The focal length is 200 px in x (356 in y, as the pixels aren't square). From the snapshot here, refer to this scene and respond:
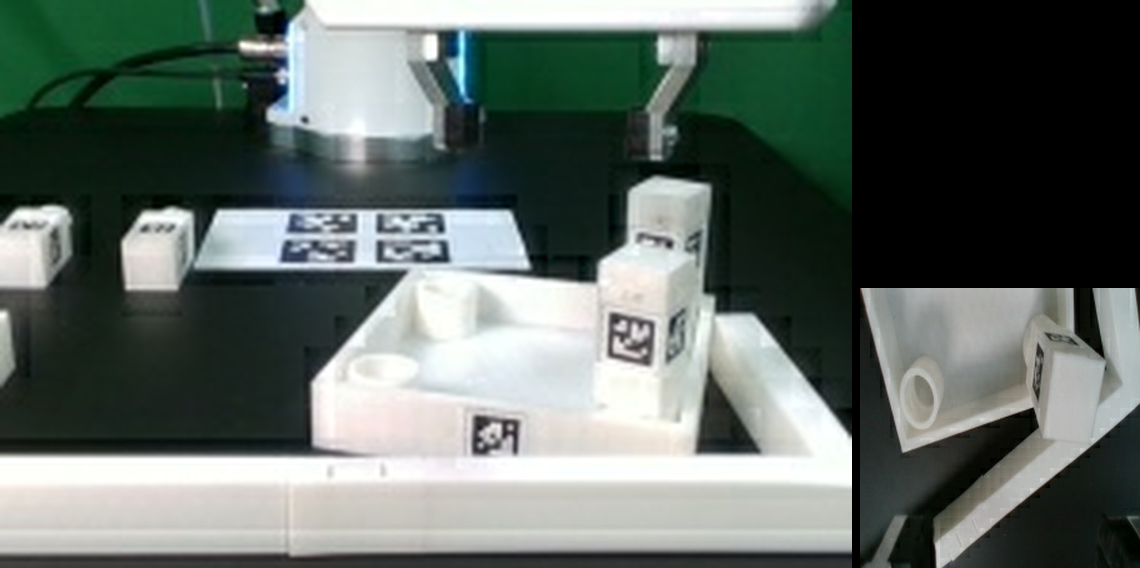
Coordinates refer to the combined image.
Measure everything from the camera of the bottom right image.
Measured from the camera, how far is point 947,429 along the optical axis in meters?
0.183

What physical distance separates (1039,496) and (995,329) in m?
0.126

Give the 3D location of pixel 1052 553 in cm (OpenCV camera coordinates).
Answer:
(6.9, 9.7, 26.8)

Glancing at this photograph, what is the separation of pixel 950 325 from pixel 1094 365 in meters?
0.130

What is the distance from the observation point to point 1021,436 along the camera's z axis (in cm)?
22.2

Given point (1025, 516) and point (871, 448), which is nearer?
point (871, 448)

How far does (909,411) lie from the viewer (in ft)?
0.586

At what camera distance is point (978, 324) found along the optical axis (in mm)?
187

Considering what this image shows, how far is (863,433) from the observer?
211 mm

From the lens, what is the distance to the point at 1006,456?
226 mm

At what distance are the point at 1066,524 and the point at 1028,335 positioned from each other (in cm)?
15.6

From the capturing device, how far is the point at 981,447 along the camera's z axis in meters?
0.223

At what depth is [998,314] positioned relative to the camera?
0.186m

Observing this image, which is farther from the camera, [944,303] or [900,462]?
[900,462]

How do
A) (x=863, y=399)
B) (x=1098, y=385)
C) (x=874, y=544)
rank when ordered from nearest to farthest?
(x=1098, y=385), (x=863, y=399), (x=874, y=544)

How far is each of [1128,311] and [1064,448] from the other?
0.283 ft

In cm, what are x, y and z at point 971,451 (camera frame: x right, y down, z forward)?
(-3.4, 1.6, 22.3)
